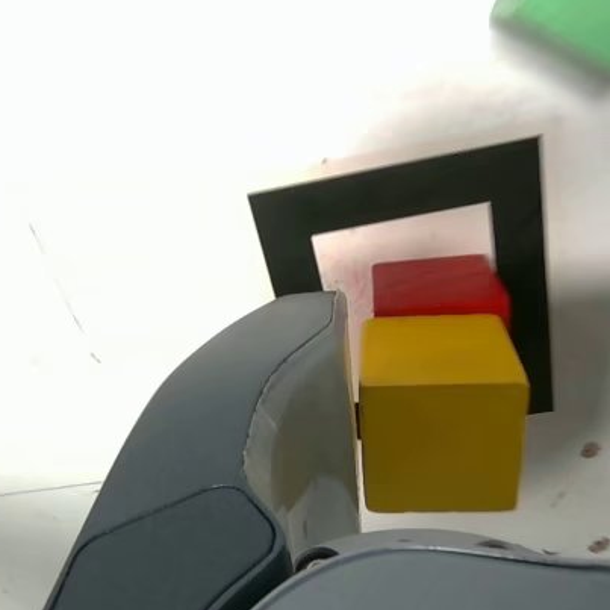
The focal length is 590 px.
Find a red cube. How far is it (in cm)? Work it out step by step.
Position in the image: (459, 283)
Edges: (373, 280), (506, 292)
Span in pixels = sqrt((506 - 373)**2 + (292 - 280)**2) = 134 px
Real span ~ 4.4 cm
Distance = focal length * real span / span in pixels = 590 * 4.4 / 134 = 19.4 cm
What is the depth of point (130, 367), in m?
0.234
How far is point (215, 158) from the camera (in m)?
0.195
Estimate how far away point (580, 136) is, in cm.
18.7
